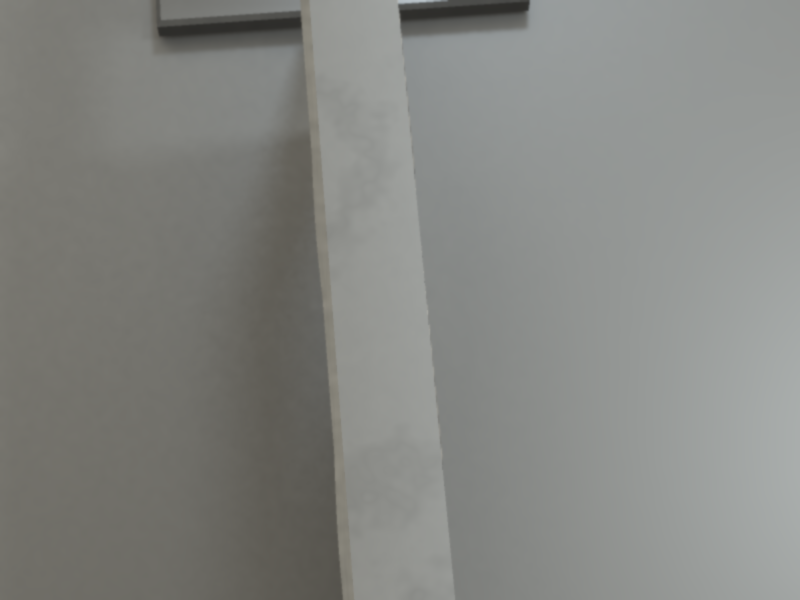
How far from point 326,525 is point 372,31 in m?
0.211

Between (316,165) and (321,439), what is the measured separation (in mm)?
152

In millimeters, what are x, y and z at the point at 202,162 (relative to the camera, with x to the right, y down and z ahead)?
(-83, -58, 744)

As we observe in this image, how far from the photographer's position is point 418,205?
737 mm

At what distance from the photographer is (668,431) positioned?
2.299 feet

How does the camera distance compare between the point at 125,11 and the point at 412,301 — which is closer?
the point at 412,301

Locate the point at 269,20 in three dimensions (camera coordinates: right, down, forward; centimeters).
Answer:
(-5.6, -11.9, 76.0)

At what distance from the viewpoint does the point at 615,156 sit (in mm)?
746

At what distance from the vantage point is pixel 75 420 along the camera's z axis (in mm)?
701

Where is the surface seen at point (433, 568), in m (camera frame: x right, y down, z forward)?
(0.009, 0.076, 0.502)

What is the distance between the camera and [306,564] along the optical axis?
0.680 meters

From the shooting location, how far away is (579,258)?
728 mm

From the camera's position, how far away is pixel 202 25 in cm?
75.9

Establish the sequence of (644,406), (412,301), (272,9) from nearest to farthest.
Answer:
(412,301), (644,406), (272,9)

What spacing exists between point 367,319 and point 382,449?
0.134ft

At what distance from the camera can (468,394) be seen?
706mm

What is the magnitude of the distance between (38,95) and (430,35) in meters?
0.169

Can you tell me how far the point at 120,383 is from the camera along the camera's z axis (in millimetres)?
707

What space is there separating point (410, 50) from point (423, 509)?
30.6cm

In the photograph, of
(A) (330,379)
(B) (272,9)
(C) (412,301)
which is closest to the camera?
(C) (412,301)

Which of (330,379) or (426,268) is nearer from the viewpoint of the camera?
(330,379)

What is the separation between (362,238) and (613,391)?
0.659 feet
